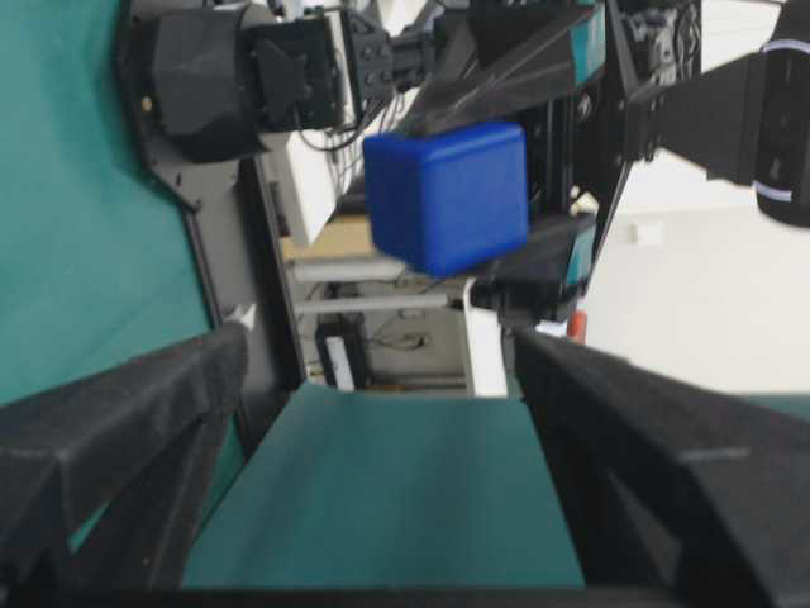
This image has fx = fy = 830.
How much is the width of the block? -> Around 5.4 centimetres
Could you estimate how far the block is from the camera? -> Around 25.5 centimetres
